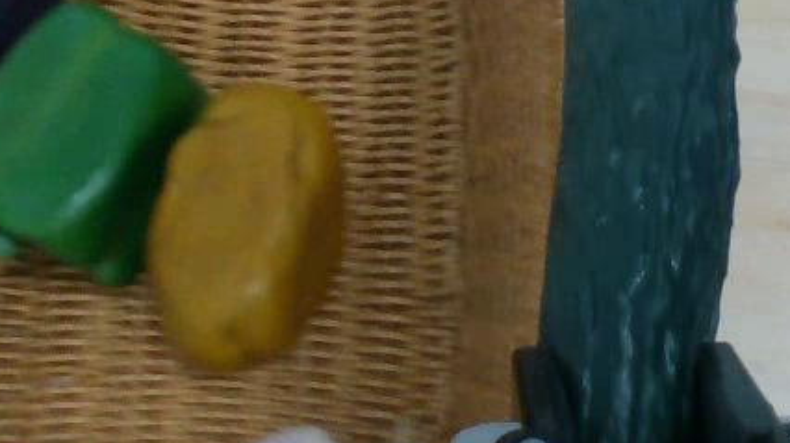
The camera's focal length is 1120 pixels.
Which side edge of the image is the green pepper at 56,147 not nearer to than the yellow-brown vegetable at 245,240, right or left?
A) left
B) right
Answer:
B
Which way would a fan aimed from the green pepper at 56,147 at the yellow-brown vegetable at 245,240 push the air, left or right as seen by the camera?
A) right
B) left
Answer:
A
